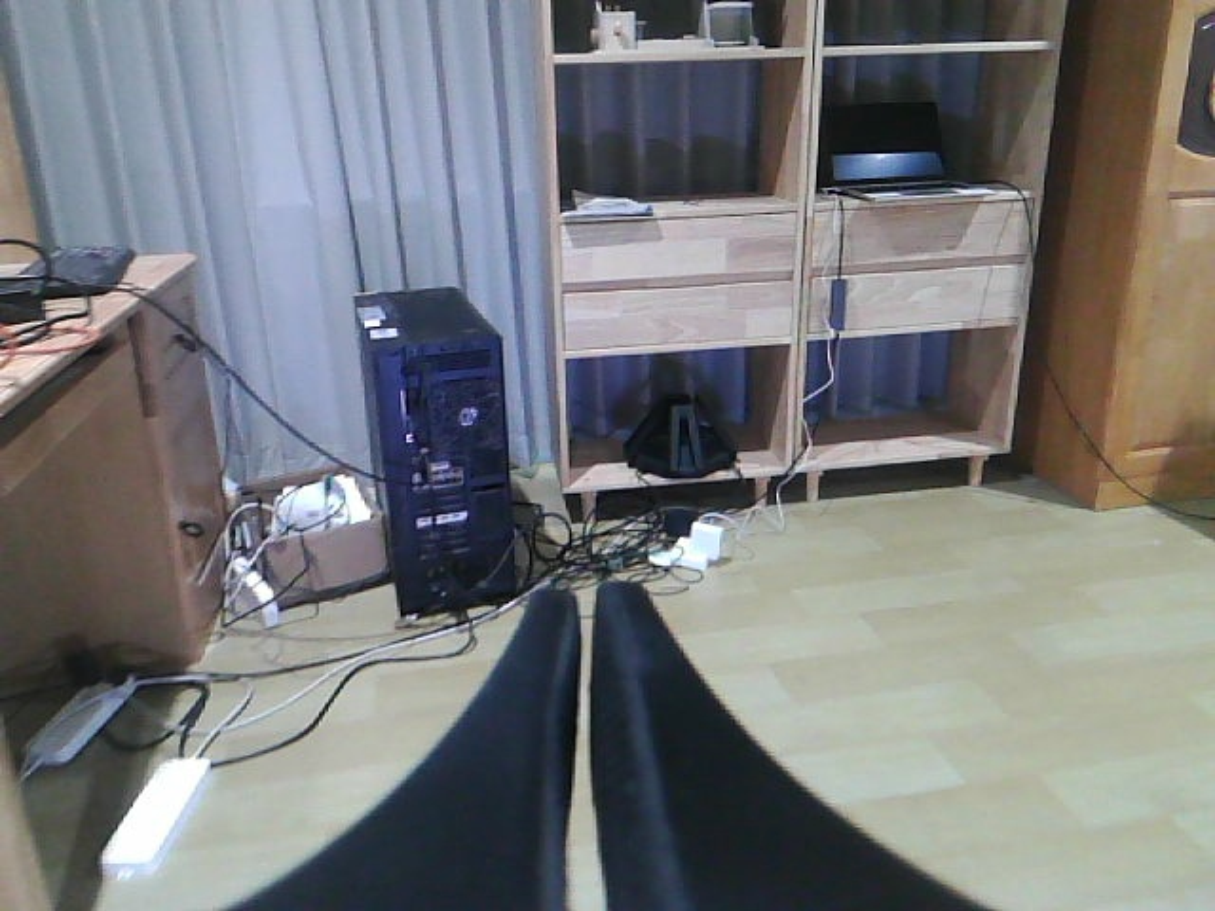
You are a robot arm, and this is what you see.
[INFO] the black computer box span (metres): 0.7
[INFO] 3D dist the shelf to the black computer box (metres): 0.7
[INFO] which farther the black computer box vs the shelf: shelf
